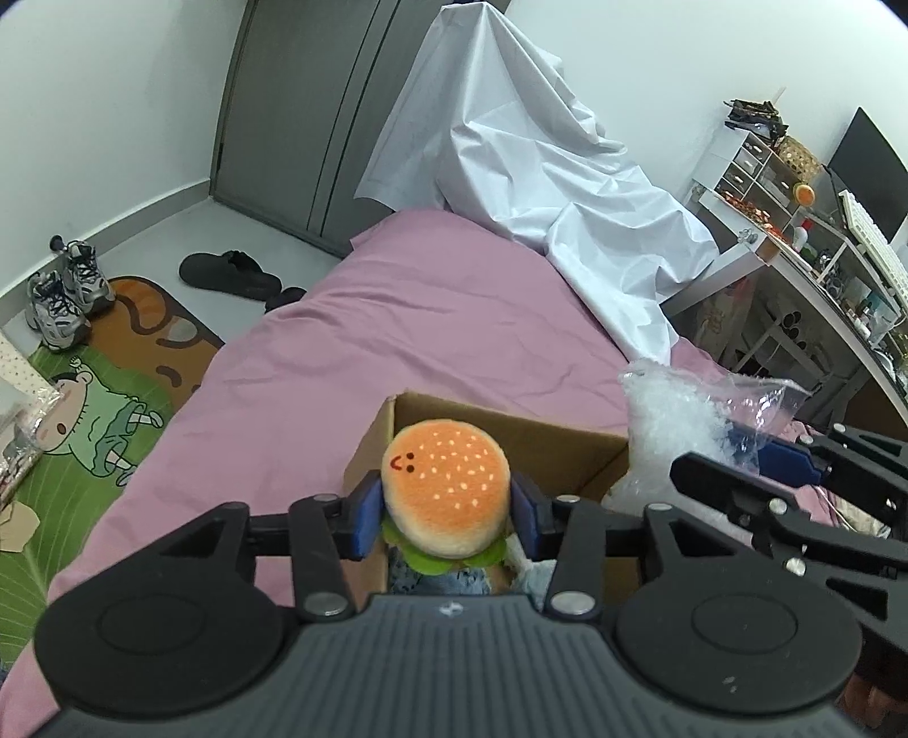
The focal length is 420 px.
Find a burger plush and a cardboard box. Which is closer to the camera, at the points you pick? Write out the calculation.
Burger plush: pixel (446, 475), depth ≈ 13.0 cm
Cardboard box: pixel (566, 460), depth ≈ 25.1 cm
Comparison: 13.0 < 25.1
Closer to the camera: burger plush
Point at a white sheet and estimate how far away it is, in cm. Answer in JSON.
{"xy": [487, 134], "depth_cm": 56.3}
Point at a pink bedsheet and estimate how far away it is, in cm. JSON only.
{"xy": [436, 306], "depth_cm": 42.4}
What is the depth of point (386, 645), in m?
0.05
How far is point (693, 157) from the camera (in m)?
0.82
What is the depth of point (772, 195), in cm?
69.1
